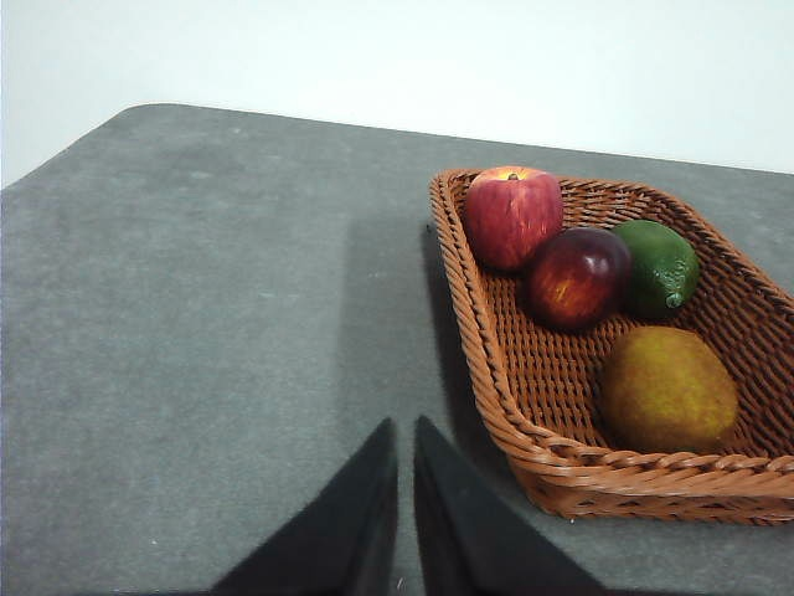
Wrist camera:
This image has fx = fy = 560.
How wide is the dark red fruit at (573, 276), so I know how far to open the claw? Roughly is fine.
58 mm wide.
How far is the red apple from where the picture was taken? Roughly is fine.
Close to 368 mm.
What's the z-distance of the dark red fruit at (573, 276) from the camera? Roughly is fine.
Its depth is about 327 mm.
